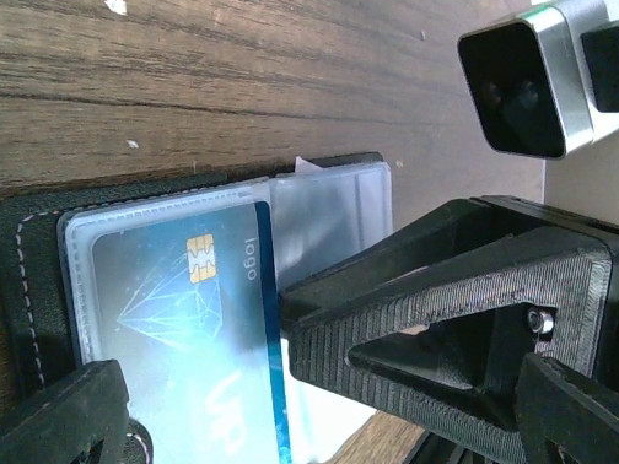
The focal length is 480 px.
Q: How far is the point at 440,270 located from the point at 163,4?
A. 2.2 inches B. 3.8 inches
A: B
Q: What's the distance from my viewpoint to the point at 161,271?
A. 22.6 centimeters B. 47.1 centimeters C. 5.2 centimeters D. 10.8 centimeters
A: D
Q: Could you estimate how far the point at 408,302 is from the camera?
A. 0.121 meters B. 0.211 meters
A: A
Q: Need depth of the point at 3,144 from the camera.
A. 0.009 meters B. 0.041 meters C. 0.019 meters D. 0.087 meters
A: D
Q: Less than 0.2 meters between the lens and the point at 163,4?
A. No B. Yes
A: B
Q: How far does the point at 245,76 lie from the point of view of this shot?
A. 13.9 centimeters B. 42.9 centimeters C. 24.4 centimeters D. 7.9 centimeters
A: A
